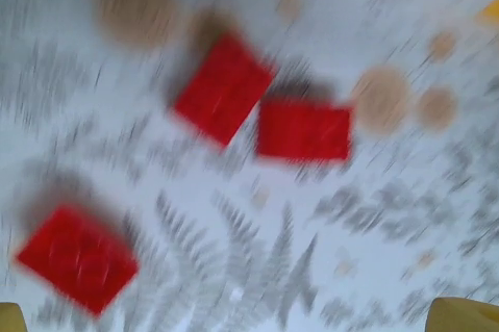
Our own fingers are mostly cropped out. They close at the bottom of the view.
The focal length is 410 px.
Quick check: fingertips to the red lego at (72, 252), along the approach axis, how far? Answer in inches. Format: JSON
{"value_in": 3.1}
Does the ray from the fingers go within 2 inches of the red lego at (72, 252)? Format: JSON
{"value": false}
